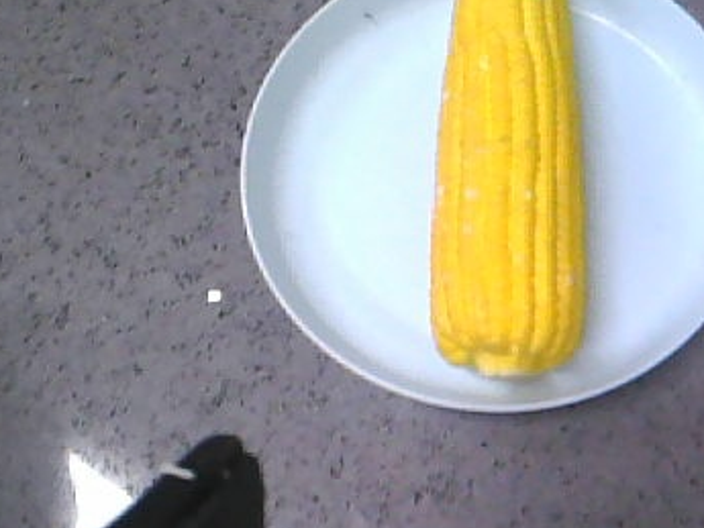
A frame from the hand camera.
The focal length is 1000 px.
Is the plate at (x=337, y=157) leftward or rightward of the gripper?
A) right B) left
B
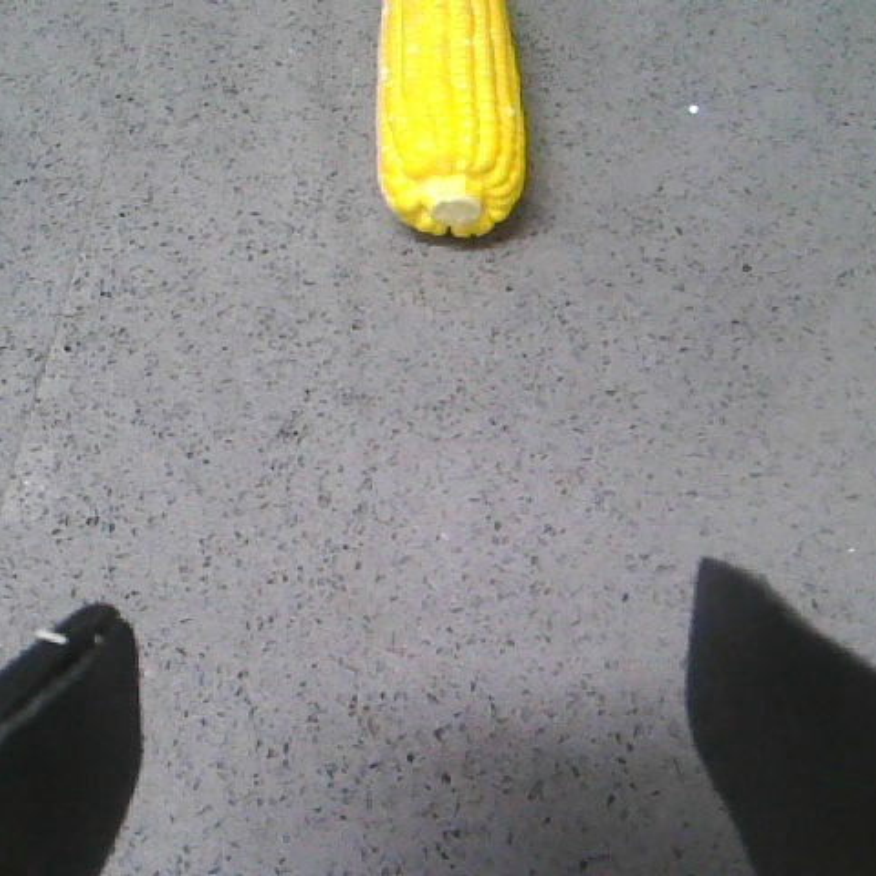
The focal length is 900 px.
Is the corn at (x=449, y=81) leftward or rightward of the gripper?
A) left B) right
B
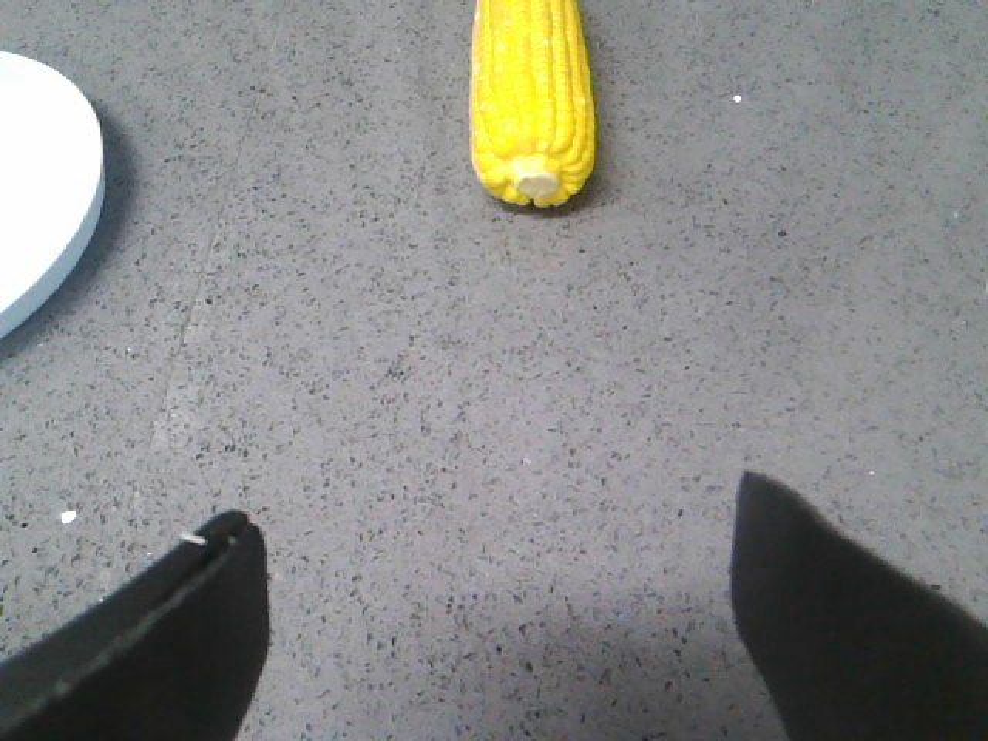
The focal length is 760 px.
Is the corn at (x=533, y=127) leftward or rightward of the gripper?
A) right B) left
A
